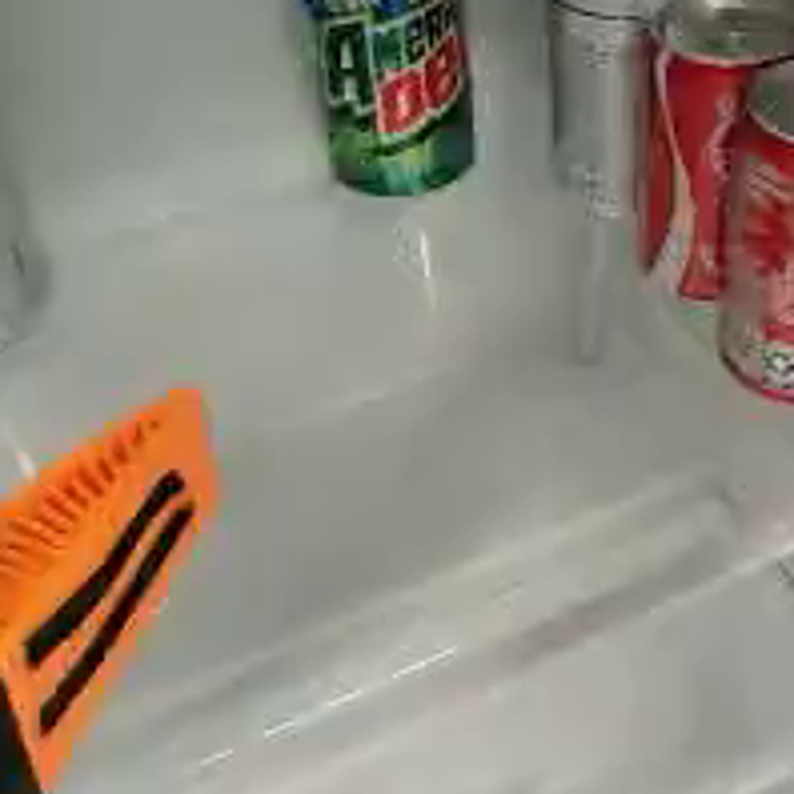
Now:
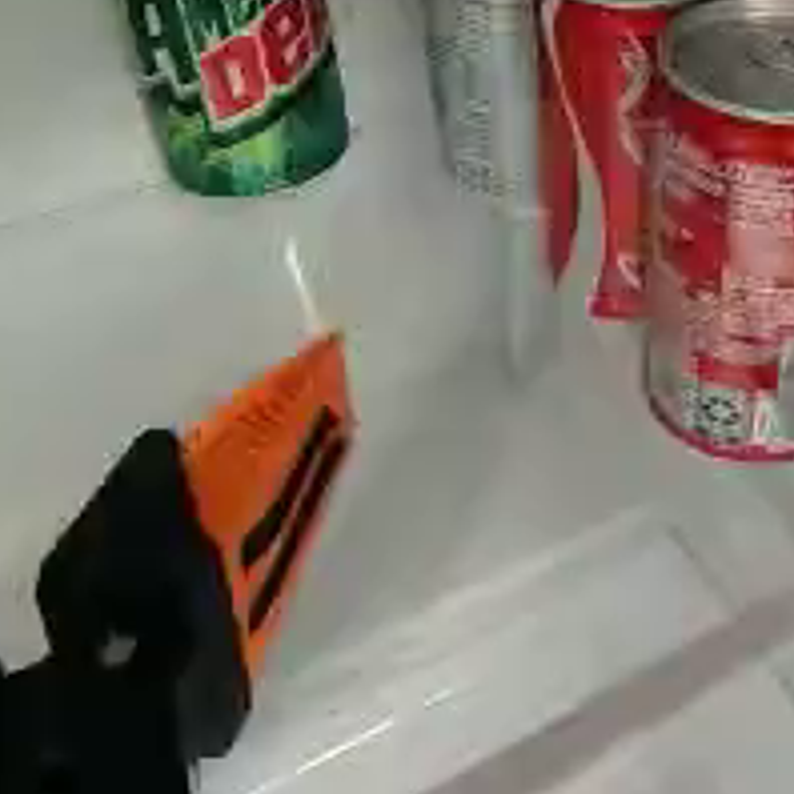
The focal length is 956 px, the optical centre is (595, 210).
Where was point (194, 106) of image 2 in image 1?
[368, 123]
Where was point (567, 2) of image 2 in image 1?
[675, 58]
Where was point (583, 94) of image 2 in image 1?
[683, 126]
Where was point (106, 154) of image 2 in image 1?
[288, 159]
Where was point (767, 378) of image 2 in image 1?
out of view
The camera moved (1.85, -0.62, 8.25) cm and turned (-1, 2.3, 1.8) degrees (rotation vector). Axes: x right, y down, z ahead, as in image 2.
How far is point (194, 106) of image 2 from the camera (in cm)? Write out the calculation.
Same point in image 1: (368, 123)
Lens distortion: small
Without the rotation = (368, 123) rotated by (1, -2.3, -1.8) degrees = (324, 113)
Parallax in x = 324 - 194 = 130 px
Pixels from centre = 324 - 595 = -271 px
Depth = (focal length * move right - pixels from centre * move ahead) / parallax = (956 * 1.85 - (-271) * 8.25) / 130 = (1768.6 - (-2235.75)) / 130 = 4004.35 / 130 = 30.8 cm
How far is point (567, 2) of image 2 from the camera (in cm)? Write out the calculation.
Same point in image 1: (675, 58)
Lens distortion: small
Without the rotation = (675, 58) rotated by (1, -2.3, -1.8) degrees = (632, 39)
Parallax in x = 632 - 567 = 65 px
Pixels from centre = 632 - 595 = 37 px
Depth = (focal length * move right - pixels from centre * move ahead) / parallax = (956 * 1.85 - 37 * 8.25) / 65 = (1768.6 - 305.25) / 65 = 1463.35 / 65 = 22.5 cm
